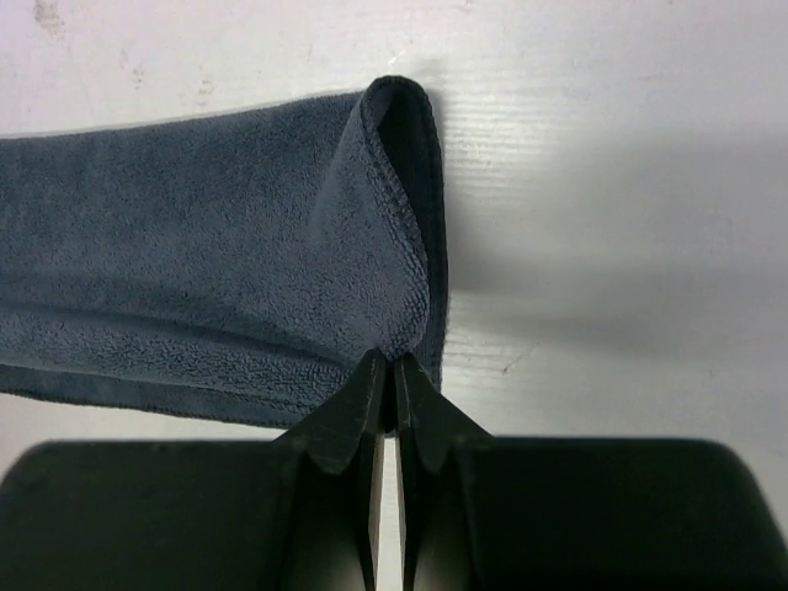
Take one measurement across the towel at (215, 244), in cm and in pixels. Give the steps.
Physical size ≈ 12.7 cm
Edges: (195, 120), (244, 422)
Size in pixels = √((244 − 195)² + (422 − 120)²) = 306 px
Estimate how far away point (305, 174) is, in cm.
17.6
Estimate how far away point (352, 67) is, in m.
0.192
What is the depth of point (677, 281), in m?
0.176
